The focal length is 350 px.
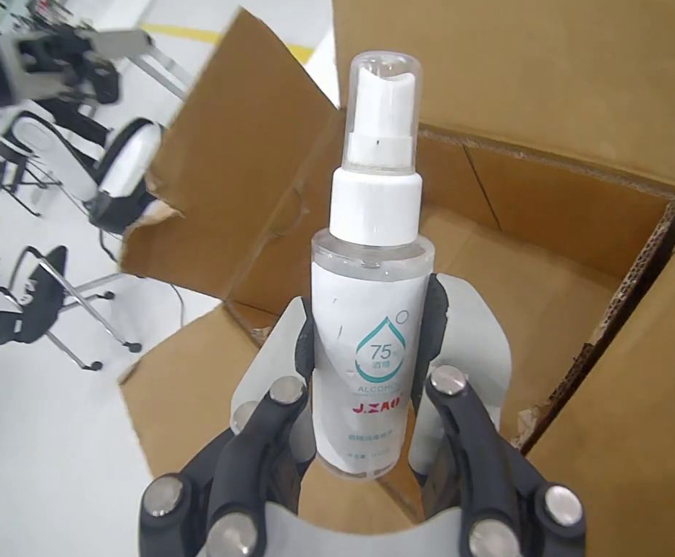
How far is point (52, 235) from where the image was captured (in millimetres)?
3223

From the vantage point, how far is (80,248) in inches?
110.32

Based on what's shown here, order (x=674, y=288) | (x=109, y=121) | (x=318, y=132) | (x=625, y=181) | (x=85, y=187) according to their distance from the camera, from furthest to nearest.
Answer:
(x=109, y=121) > (x=85, y=187) > (x=318, y=132) > (x=625, y=181) > (x=674, y=288)

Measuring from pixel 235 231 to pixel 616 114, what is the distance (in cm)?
31.1

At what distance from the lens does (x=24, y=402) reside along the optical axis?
2.659 m

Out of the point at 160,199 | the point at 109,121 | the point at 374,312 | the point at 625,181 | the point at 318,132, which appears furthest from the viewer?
the point at 109,121

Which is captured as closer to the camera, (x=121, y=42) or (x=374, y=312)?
(x=374, y=312)

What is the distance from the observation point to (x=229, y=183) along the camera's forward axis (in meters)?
0.330

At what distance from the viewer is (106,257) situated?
2.517m

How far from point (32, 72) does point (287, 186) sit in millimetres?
225

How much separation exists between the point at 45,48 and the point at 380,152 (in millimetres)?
357

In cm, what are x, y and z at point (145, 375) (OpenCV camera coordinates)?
(-17.9, 9.0, 33.0)

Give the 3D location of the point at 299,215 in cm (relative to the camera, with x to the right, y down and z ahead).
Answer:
(-4.4, -6.7, 38.9)

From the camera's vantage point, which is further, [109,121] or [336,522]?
[109,121]

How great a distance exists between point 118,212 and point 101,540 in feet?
5.600

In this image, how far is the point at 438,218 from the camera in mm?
427

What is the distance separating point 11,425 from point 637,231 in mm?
3907

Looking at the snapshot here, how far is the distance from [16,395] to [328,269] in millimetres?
3834

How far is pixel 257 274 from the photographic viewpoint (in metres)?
0.382

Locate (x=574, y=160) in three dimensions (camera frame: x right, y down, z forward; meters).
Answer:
(0.143, -0.073, 0.201)

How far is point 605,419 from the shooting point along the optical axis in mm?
141

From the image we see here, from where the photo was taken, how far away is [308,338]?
110 mm

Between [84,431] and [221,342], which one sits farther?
[84,431]
